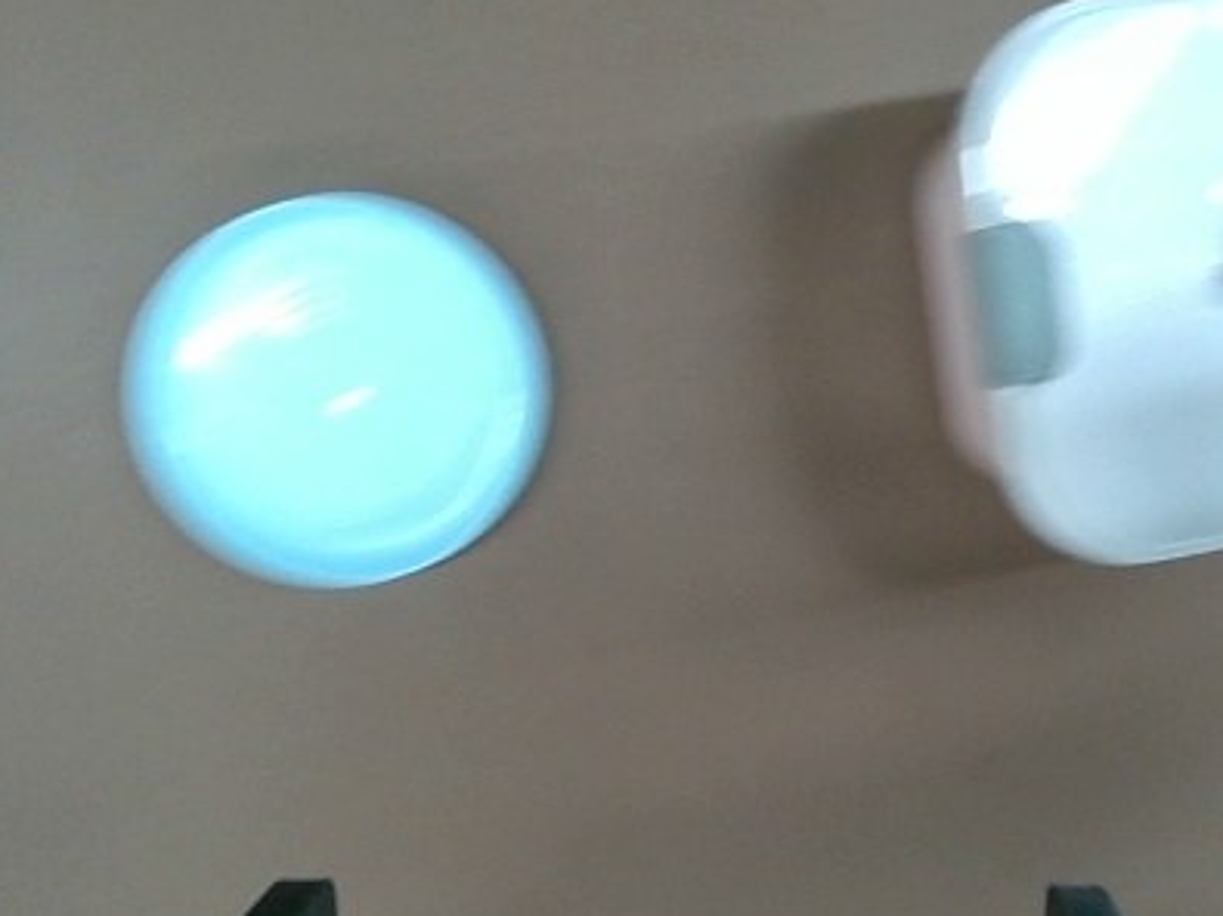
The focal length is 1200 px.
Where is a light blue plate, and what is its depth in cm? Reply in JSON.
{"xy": [339, 360], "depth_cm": 58.1}
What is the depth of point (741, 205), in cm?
61.7
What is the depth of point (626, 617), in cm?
63.0
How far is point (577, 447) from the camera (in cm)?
61.5
